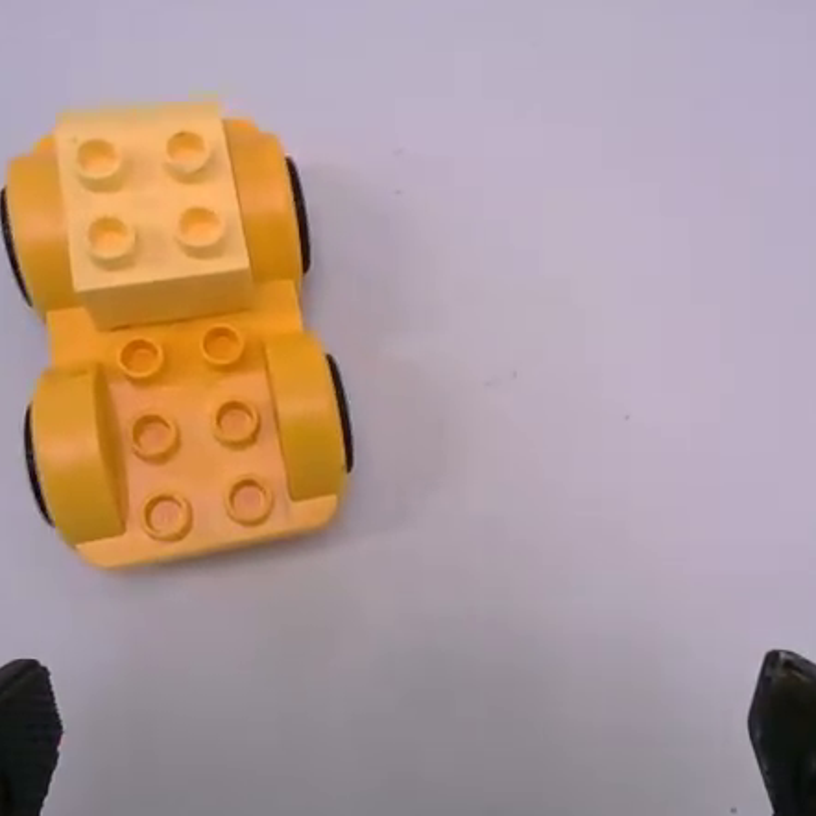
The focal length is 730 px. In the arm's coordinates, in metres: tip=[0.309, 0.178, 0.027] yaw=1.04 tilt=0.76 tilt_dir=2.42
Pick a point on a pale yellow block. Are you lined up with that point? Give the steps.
Pale yellow block: pixel (150, 209)
Going straight down, the gripper lands at: (350, 676)
Offset right in the picture: about -0.043 m
Offset up in the picture: about 0.086 m
Picture right, in the arm's axes = (cos(yaw), sin(yaw)) = (cos(1.04), sin(1.04)) = (0.506, 0.862)
Picture up, in the arm's axes = (-sin(yaw), cos(yaw)) = (-0.862, 0.506)
Move = offset right * picture right + offset up * picture up = -0.043 * (0.506, 0.862) + 0.086 * (-0.862, 0.506) = (-0.096, 0.006) m
Target = tip + move = (0.309, 0.178) + (-0.096, 0.006) = (0.213, 0.184) m
Distance to move = sqrt((-0.096)^2 + 0.006^2) = 0.096 m
Lined up (within 0.02 m)? 0.096 >= 0.02, so no
